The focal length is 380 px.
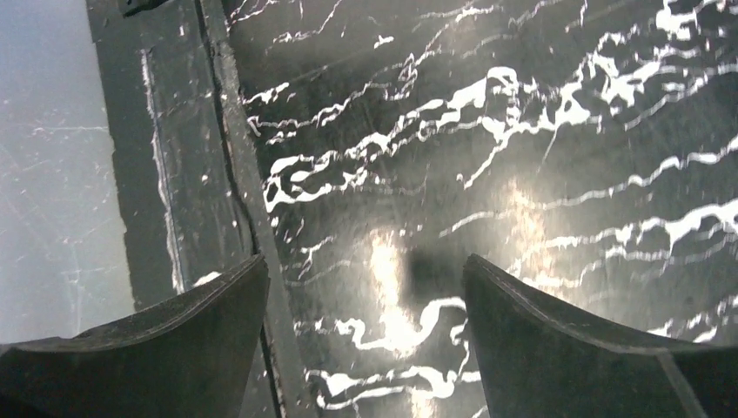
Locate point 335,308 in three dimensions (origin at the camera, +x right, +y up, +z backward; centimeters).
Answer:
(-2.6, -7.3, -29.0)

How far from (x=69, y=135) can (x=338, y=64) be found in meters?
0.29

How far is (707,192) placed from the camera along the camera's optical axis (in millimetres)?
232

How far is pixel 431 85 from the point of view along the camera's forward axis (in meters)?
0.29

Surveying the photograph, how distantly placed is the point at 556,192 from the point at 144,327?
0.827 ft

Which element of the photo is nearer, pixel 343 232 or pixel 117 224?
pixel 343 232

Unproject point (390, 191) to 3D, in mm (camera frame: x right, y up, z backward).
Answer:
(16, 16, -287)

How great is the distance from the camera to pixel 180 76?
0.35 meters

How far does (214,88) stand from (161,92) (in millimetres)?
59

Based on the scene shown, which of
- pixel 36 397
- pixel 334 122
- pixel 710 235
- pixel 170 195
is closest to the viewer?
pixel 36 397

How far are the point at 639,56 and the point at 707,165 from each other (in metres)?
0.08

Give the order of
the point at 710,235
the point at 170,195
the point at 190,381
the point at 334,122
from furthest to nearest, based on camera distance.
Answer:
1. the point at 170,195
2. the point at 334,122
3. the point at 710,235
4. the point at 190,381

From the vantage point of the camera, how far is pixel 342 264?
11.48 inches

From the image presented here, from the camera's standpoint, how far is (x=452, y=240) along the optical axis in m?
0.27

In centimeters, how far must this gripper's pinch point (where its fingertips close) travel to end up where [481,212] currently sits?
14.8

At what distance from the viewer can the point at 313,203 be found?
30.3 centimetres

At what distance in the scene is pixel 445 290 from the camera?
26.9cm

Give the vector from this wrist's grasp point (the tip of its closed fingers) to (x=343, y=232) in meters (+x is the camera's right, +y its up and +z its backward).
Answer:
(-0.013, 0.002, -0.145)

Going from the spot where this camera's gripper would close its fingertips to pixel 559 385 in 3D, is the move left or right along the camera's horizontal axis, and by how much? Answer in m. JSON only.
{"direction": "right", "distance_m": 0.045}

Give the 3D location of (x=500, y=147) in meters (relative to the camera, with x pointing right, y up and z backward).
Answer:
(0.093, 0.046, -0.268)

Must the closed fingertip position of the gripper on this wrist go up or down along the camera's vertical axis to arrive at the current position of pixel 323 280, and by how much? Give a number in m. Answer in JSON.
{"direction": "down", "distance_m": 0.035}

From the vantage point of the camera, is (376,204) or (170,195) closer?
(376,204)

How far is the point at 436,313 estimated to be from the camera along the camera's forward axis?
0.27 meters

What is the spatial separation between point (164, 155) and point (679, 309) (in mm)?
415

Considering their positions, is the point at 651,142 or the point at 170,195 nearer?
the point at 651,142

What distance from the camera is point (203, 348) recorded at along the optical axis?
8.9 centimetres

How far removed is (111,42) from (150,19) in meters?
0.05
